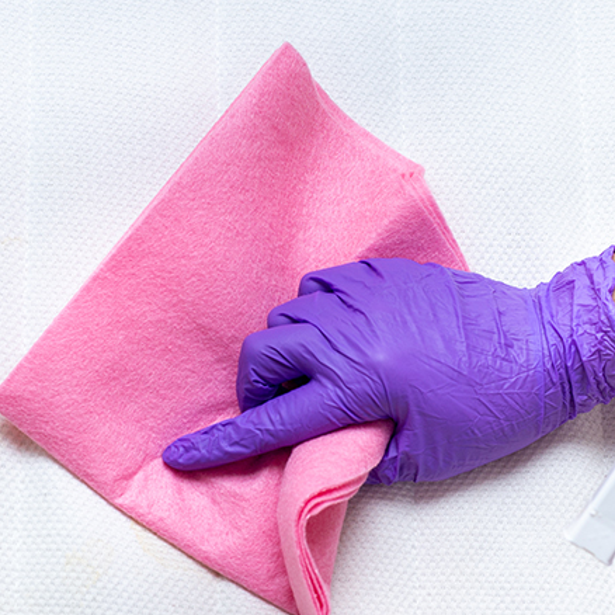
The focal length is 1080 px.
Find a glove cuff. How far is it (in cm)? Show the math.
Position in the image: (589, 334)
Opposite edges: (579, 261), (596, 405)
Size in pixels = √((596 − 579)² + (405 − 261)²) = 145 px
Physical size ≈ 6.0 cm
Distance from the camera = focal length × physical size / size in pixels = 1080 × 6.0 / 145 = 44.7 cm
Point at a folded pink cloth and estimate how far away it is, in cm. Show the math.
Position in the image: (200, 327)
Opposite edges: (162, 534), (305, 66)
Size in pixels = √((305 − 162)² + (534 − 66)²) = 489 px
Physical size ≈ 20.0 cm
Distance from the camera = focal length × physical size / size in pixels = 1080 × 20.0 / 489 = 44.2 cm
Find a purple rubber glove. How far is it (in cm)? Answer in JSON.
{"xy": [426, 365], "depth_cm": 43.5}
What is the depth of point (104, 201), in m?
0.470
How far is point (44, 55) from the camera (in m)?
0.478
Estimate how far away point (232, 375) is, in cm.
45.8
